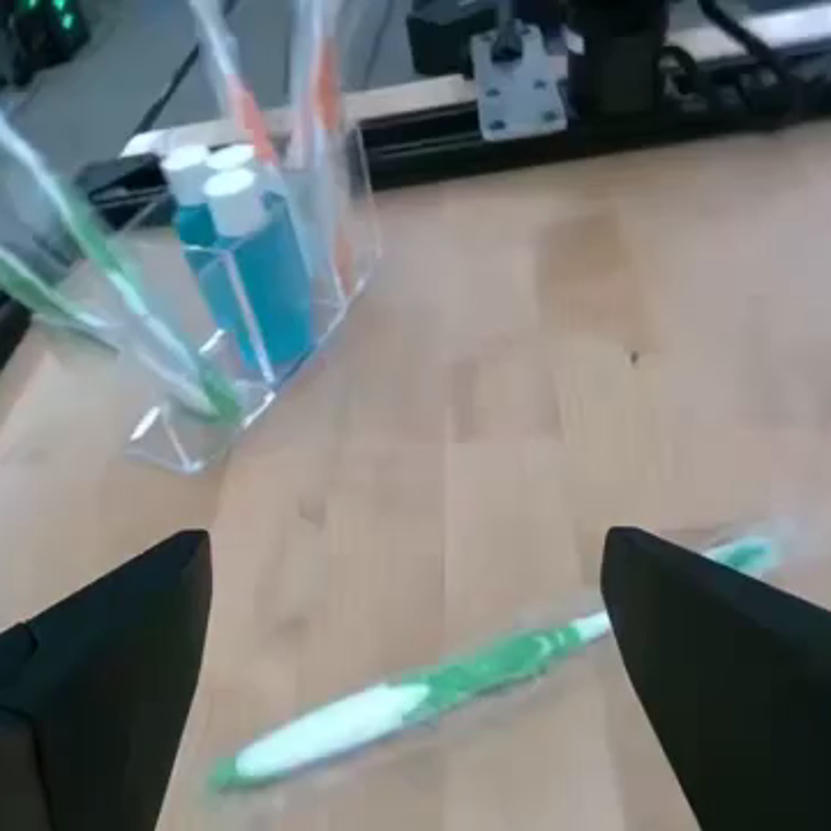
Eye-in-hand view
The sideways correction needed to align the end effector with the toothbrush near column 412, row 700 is 0.5 inches right.
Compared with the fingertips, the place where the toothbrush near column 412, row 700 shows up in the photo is lower.
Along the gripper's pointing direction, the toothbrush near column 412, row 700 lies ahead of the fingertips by 3.6 inches.
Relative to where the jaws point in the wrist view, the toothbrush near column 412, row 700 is 4.1 inches down.
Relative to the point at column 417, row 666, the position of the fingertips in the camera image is higher.
